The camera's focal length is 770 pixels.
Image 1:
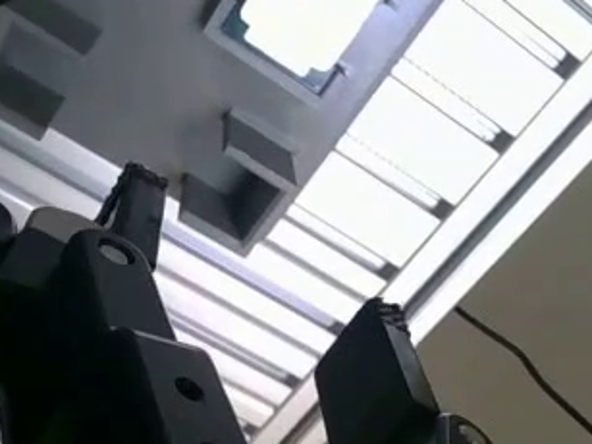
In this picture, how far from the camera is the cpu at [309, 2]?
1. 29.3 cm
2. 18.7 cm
1. 29.3 cm
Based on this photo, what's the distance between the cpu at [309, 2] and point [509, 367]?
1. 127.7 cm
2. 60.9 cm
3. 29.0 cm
1. 127.7 cm
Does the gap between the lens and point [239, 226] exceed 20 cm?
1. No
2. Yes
2. Yes
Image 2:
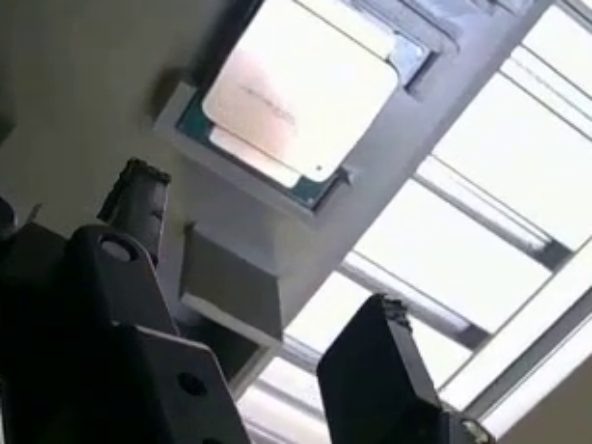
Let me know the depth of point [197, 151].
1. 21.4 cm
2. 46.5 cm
1. 21.4 cm
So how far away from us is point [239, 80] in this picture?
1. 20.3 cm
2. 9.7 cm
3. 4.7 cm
1. 20.3 cm
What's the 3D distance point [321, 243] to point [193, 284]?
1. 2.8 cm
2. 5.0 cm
2. 5.0 cm
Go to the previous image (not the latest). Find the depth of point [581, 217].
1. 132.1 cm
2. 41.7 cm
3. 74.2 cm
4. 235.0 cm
1. 132.1 cm
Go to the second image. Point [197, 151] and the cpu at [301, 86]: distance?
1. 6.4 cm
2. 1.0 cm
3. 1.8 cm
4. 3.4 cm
4. 3.4 cm
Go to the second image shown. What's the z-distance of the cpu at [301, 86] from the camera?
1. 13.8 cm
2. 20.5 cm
2. 20.5 cm
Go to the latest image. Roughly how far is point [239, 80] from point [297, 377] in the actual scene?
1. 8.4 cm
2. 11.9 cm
2. 11.9 cm
